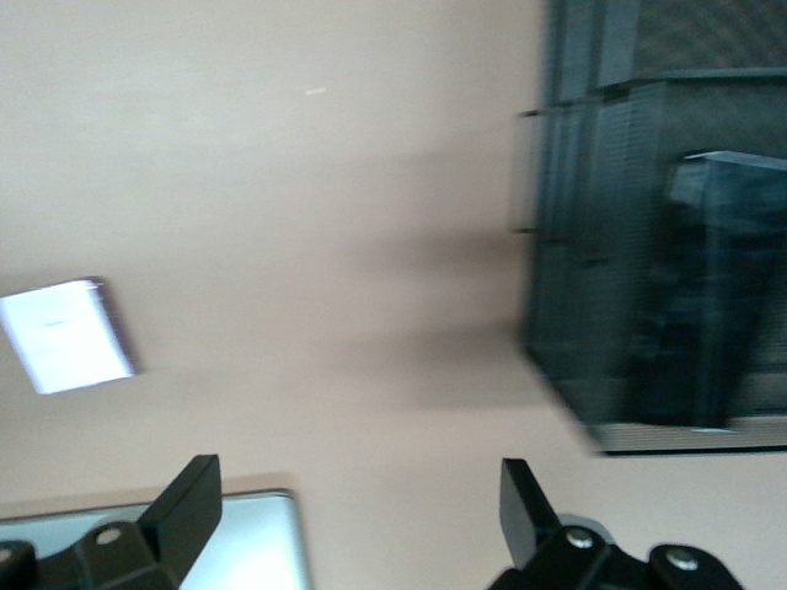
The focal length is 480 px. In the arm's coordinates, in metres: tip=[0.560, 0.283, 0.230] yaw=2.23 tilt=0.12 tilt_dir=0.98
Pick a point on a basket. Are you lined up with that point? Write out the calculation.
Basket: at (579, 246)
Where the gripper would land: (369, 304)
Gap right in the image ≈ 0.127 m
Gap up in the image ≈ 0.058 m
Image right, in the arm's axes = (cos(yaw), sin(yaw)) = (cos(2.23), sin(2.23)) = (-0.612, 0.790)
Image up, in the arm's axes = (-sin(yaw), cos(yaw)) = (-0.790, -0.612)
Move = gap right * image right + gap up * image up = 0.127 * (-0.612, 0.790) + 0.058 * (-0.790, -0.612) = (-0.124, 0.065) m
New position = tip + move = (0.560, 0.283) + (-0.124, 0.065) = (0.436, 0.348) m
Distance to move = sqrt((-0.124)^2 + 0.065^2) = 0.140 m
Lined up (within 0.02 m)? 0.140 >= 0.02, so no
